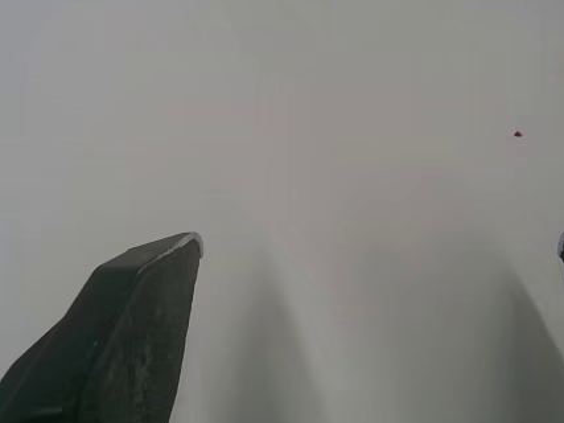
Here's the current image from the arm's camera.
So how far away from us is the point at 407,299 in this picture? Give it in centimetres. 12 centimetres
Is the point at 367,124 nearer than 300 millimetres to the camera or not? yep
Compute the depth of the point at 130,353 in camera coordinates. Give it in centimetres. 7 centimetres
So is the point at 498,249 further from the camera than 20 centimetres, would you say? nope
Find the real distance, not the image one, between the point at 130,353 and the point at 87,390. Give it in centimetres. 1 centimetre
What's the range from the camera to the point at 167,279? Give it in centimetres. 9 centimetres
